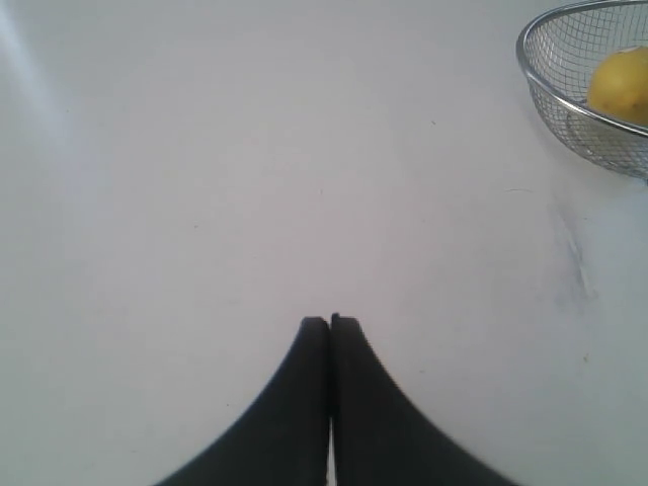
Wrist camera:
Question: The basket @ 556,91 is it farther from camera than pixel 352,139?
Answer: No

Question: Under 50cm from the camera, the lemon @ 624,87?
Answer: Yes

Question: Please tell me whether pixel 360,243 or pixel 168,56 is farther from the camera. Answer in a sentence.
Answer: Of pixel 360,243 and pixel 168,56, the one with the larger depth is pixel 168,56.

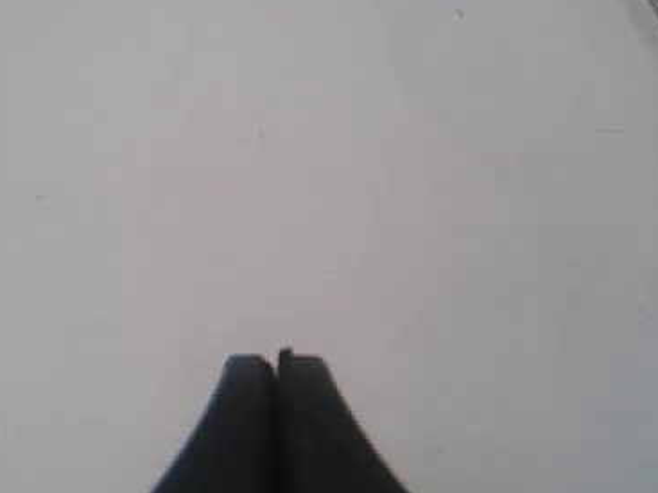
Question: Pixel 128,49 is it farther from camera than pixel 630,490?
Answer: Yes

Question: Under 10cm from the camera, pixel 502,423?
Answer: No

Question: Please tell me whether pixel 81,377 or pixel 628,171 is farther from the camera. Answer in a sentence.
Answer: Of pixel 81,377 and pixel 628,171, the one with the larger depth is pixel 628,171.

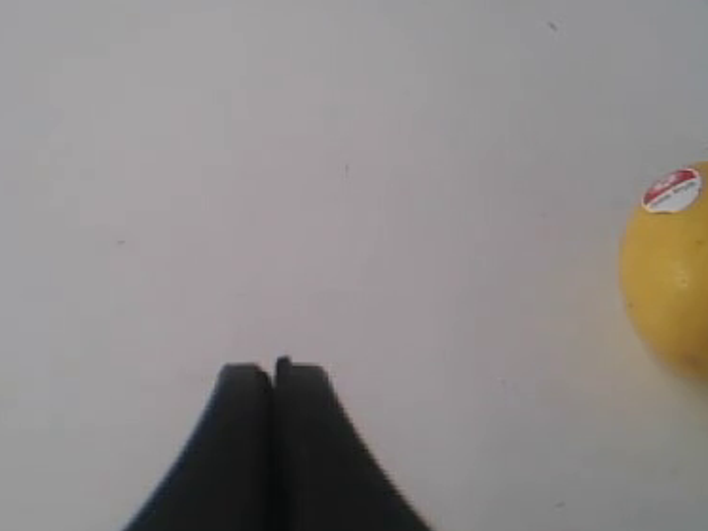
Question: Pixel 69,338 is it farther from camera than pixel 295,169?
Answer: No

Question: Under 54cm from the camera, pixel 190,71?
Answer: Yes

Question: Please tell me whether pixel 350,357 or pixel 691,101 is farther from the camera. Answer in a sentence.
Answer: Of pixel 350,357 and pixel 691,101, the one with the larger depth is pixel 691,101.

